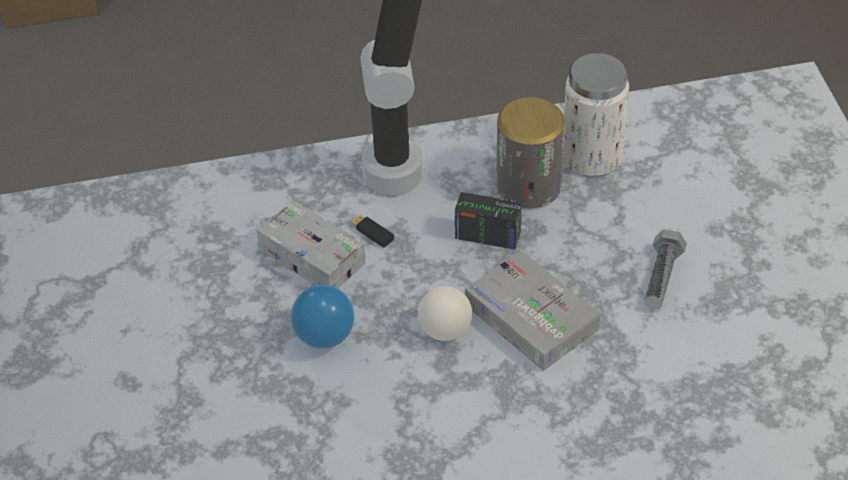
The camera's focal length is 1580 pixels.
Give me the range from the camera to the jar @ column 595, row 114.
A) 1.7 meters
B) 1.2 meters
A
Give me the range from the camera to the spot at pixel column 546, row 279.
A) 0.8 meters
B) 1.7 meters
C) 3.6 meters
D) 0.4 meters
B
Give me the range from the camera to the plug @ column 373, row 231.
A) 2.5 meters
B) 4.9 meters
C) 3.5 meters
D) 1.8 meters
D
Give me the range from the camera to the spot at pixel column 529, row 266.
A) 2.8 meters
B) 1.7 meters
B
